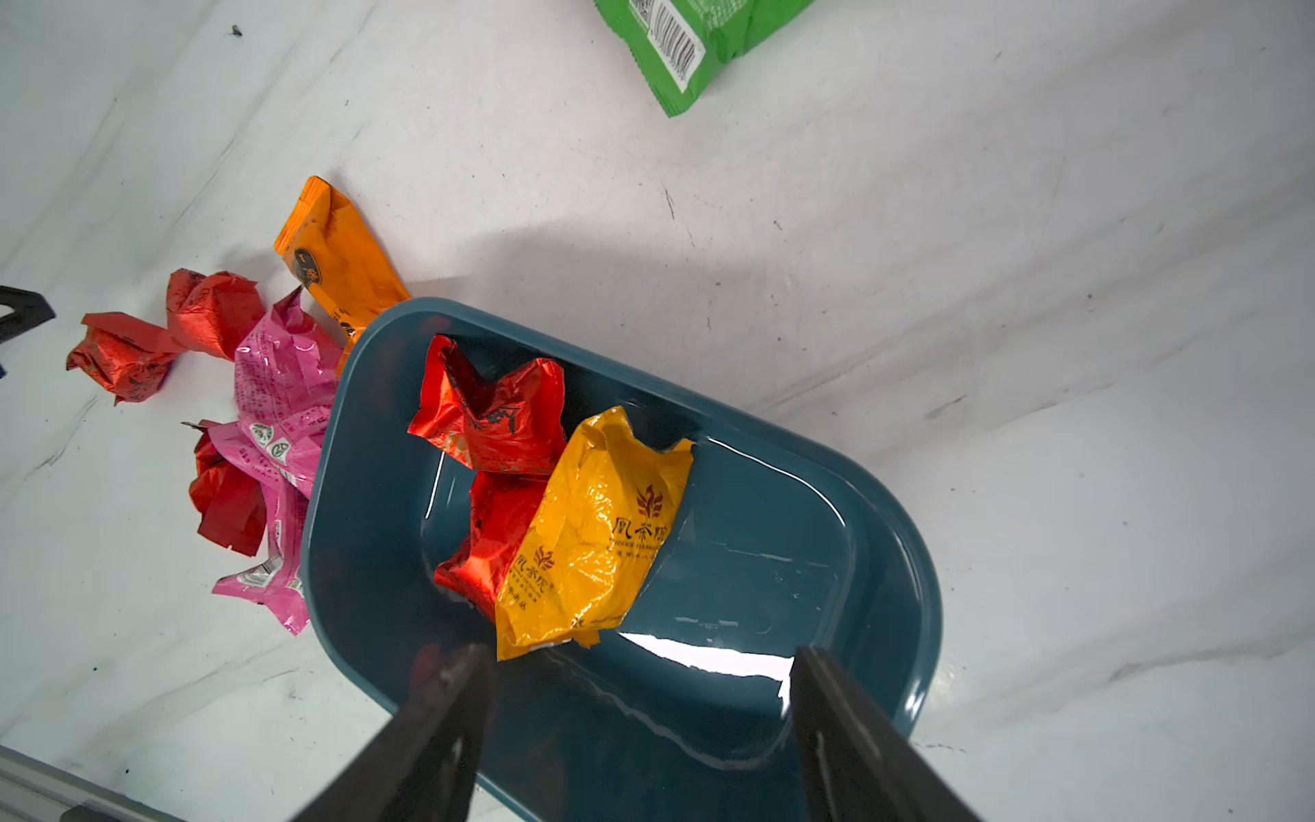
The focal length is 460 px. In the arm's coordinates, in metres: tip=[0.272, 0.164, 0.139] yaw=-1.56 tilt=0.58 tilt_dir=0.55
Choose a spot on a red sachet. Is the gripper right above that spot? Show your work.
Red sachet: pixel (495, 426)
Spot straight below the gripper: (731, 540)
Gap right in the image ≈ -0.095 m
Gap up in the image ≈ 0.047 m
Image right, in the arm's axes = (cos(yaw), sin(yaw)) = (cos(-1.56), sin(-1.56)) = (0.011, -1.000)
Image up, in the arm's axes = (-sin(yaw), cos(yaw)) = (1.000, 0.011)
Move = gap right * image right + gap up * image up = -0.095 * (0.011, -1.000) + 0.047 * (1.000, 0.011) = (0.046, 0.096) m
Goal = tip + move = (0.272, 0.164) + (0.046, 0.096) = (0.318, 0.260) m
Length of the move = sqrt(0.046^2 + 0.096^2) = 0.106 m
Lined up (within 0.02 m)? 0.106 >= 0.02, so no
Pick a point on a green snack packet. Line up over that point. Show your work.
Green snack packet: pixel (682, 38)
Spot straight below the gripper: (731, 540)
Gap right in the image ≈ -0.015 m
Gap up in the image ≈ 0.191 m
Image right, in the arm's axes = (cos(yaw), sin(yaw)) = (cos(-1.56), sin(-1.56)) = (0.011, -1.000)
Image up, in the arm's axes = (-sin(yaw), cos(yaw)) = (1.000, 0.011)
Move = gap right * image right + gap up * image up = -0.015 * (0.011, -1.000) + 0.191 * (1.000, 0.011) = (0.191, 0.017) m
Goal = tip + move = (0.272, 0.164) + (0.191, 0.017) = (0.463, 0.181) m
Length of the move = sqrt(0.191^2 + 0.017^2) = 0.192 m
Lined up to begin with (within 0.02 m)? 0.192 >= 0.02, so no
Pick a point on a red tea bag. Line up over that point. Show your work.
Red tea bag: pixel (212, 306)
Spot straight below the gripper: (731, 540)
Gap right in the image ≈ -0.301 m
Gap up in the image ≈ 0.111 m
Image right, in the arm's axes = (cos(yaw), sin(yaw)) = (cos(-1.56), sin(-1.56)) = (0.011, -1.000)
Image up, in the arm's axes = (-sin(yaw), cos(yaw)) = (1.000, 0.011)
Move = gap right * image right + gap up * image up = -0.301 * (0.011, -1.000) + 0.111 * (1.000, 0.011) = (0.108, 0.302) m
Goal = tip + move = (0.272, 0.164) + (0.108, 0.302) = (0.380, 0.466) m
Length of the move = sqrt(0.108^2 + 0.302^2) = 0.321 m
Lined up to begin with (within 0.02 m)? 0.321 >= 0.02, so no
